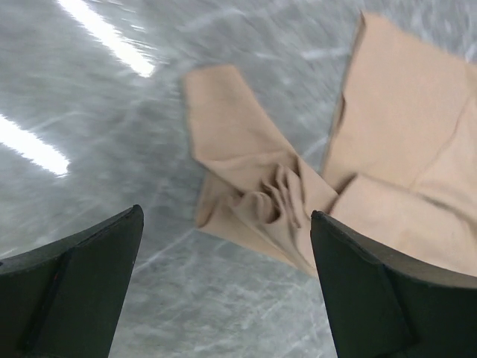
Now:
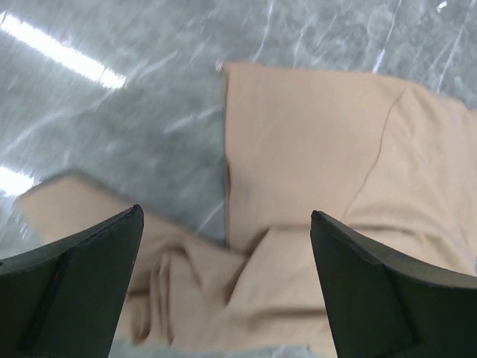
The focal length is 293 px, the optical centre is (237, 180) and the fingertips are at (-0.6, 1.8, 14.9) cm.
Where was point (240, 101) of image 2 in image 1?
[364, 50]
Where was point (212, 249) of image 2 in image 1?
[315, 174]
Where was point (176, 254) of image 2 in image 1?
[290, 167]
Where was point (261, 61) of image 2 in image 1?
[389, 20]
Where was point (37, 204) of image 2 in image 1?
[203, 82]
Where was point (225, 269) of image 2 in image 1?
[322, 196]
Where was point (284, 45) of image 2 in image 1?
[408, 13]
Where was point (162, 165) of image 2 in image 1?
[293, 86]
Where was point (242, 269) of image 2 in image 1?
[334, 202]
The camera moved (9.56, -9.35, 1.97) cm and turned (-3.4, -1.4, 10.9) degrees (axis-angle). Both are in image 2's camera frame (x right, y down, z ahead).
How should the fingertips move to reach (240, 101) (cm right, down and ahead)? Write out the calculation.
Same point in image 1: (364, 50)
Lens distortion: small
Without the rotation = (364, 50) rotated by (3.4, 1.4, -10.9) degrees = (347, 4)
Disparity in x = 347 − 240 = 107 px
Pixels from centre = 347 − 237 = 110 px
Depth = (focal length × move right − pixels from centre × move ahead) ÷ disparity = (293 × 9.56 − 110 × 1.97) ÷ 107 = (2801.08 − 216.7) ÷ 107 = 2584.38 ÷ 107 = 24.2 cm
Right of the camera = (x − centre x) × depth ÷ focal length = (240 − 237) × 24.2 ÷ 293 = 0.2 cm
Down from the camera = (y − centre y) × depth ÷ focal length = (101 − 180) × 24.2 ÷ 293 = -6.5 cm
Offset = (right, down, depth) − fingertips = (0.2, -6.5, 24.2) − (-0.6, 1.8, 14.9) = (0.8, -8.3, 9.3) cm
Between the fingers? no
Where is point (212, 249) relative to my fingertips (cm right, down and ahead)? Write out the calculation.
Same point in image 1: (315, 174)
Lens distortion: small
Without the rotation = (315, 174) rotated by (3.4, 1.4, -10.9) degrees = (319, 141)
Disparity in y = 141 − 249 = -108 px
Pixels from centre = 141 − 180 = -39 px
Depth = (focal length × move down − pixels from centre × move ahead) ÷ disparity = (293 × (-9.35) − (-39) × 1.97) ÷ (-108) = (-2739.55 − (-76.83)) ÷ (-108) = -2662.72 ÷ (-108) = 24.7 cm
Right of the camera = (x − centre x) × depth ÷ focal length = (212 − 237) × 24.7 ÷ 293 = -2.1 cm
Down from the camera = (y − centre y) × depth ÷ focal length = (249 − 180) × 24.7 ÷ 293 = 5.8 cm
Offset = (right, down, depth) − fingertips = (-2.1, 5.8, 24.7) − (-0.6, 1.8, 14.9) = (-1.5, 4.0, 9.8) cm
Between the fingers? no
